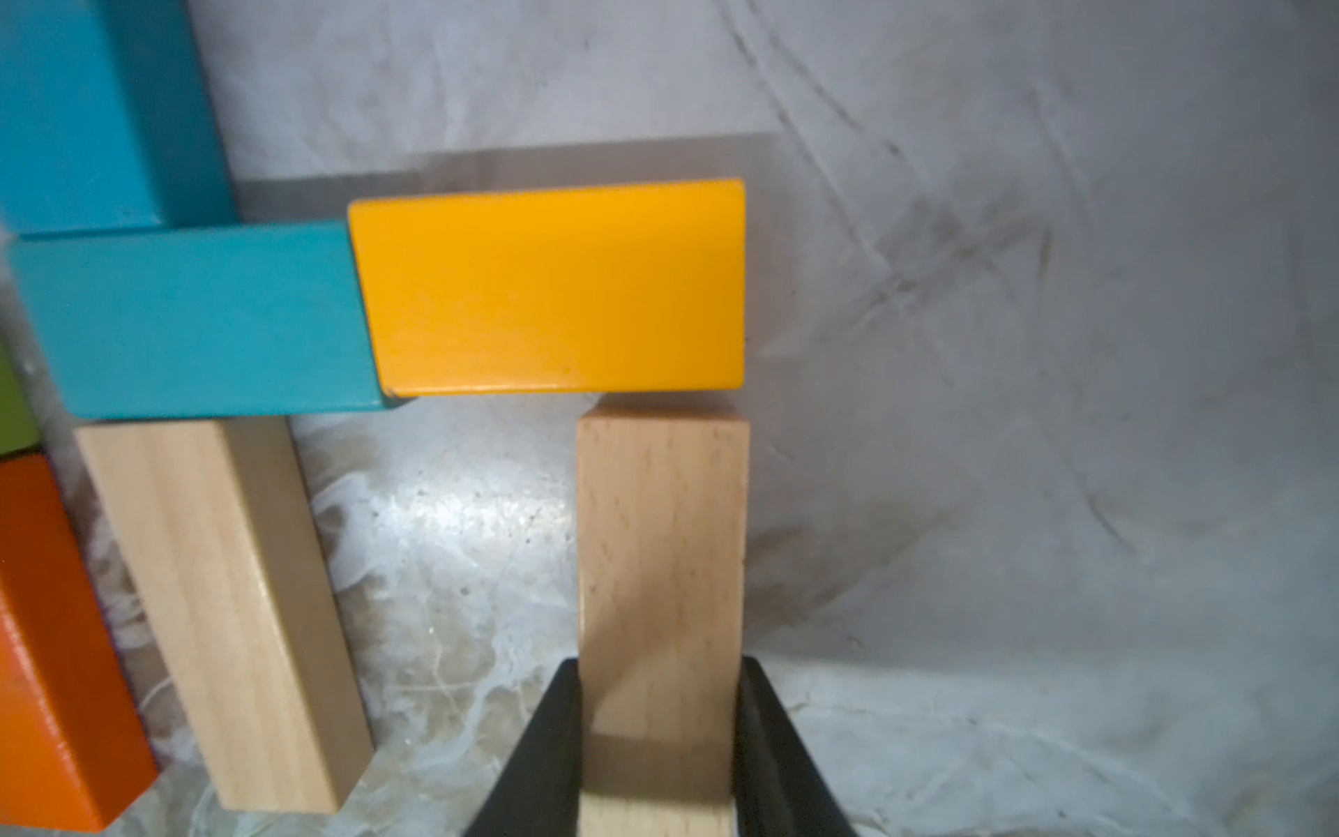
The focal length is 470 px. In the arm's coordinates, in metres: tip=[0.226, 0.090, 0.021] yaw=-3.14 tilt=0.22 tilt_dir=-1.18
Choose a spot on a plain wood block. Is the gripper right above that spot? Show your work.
Plain wood block: at (202, 492)
Going straight down, the gripper lands at: (663, 683)
Offset right in the picture ≈ -0.086 m
Offset up in the picture ≈ 0.036 m
Picture right, in the arm's axes = (cos(yaw), sin(yaw)) = (cos(-3.14), sin(-3.14)) = (-1.000, -0.002)
Picture up, in the arm's axes = (-sin(yaw), cos(yaw)) = (0.002, -1.000)
Move = offset right * picture right + offset up * picture up = -0.086 * (-1.000, -0.002) + 0.036 * (0.002, -1.000) = (0.086, -0.036) m
Goal = tip + move = (0.226, 0.090) + (0.086, -0.036) = (0.312, 0.054) m
Distance to move = sqrt(0.086^2 + (-0.036)^2) = 0.093 m
Lined up (within 0.02 m)? 0.093 >= 0.02, so no
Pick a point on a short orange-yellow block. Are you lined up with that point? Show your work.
Short orange-yellow block: at (565, 289)
Going straight down, the gripper lands at: (663, 683)
Offset right in the picture ≈ -0.015 m
Offset up in the picture ≈ 0.072 m
Picture right, in the arm's axes = (cos(yaw), sin(yaw)) = (cos(-3.14), sin(-3.14)) = (-1.000, -0.002)
Picture up, in the arm's axes = (-sin(yaw), cos(yaw)) = (0.002, -1.000)
Move = offset right * picture right + offset up * picture up = -0.015 * (-1.000, -0.002) + 0.072 * (0.002, -1.000) = (0.015, -0.072) m
Goal = tip + move = (0.226, 0.090) + (0.015, -0.072) = (0.241, 0.018) m
Distance to move = sqrt(0.015^2 + (-0.072)^2) = 0.074 m
Lined up (within 0.02 m)? 0.074 >= 0.02, so no
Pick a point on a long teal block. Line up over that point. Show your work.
Long teal block: at (188, 323)
Going straight down, the gripper lands at: (663, 683)
Offset right in the picture ≈ -0.079 m
Offset up in the picture ≈ 0.066 m
Picture right, in the arm's axes = (cos(yaw), sin(yaw)) = (cos(-3.14), sin(-3.14)) = (-1.000, -0.002)
Picture up, in the arm's axes = (-sin(yaw), cos(yaw)) = (0.002, -1.000)
Move = offset right * picture right + offset up * picture up = -0.079 * (-1.000, -0.002) + 0.066 * (0.002, -1.000) = (0.079, -0.066) m
Goal = tip + move = (0.226, 0.090) + (0.079, -0.066) = (0.305, 0.024) m
Distance to move = sqrt(0.079^2 + (-0.066)^2) = 0.103 m
Lined up before the move (within 0.02 m)? 0.103 >= 0.02, so no
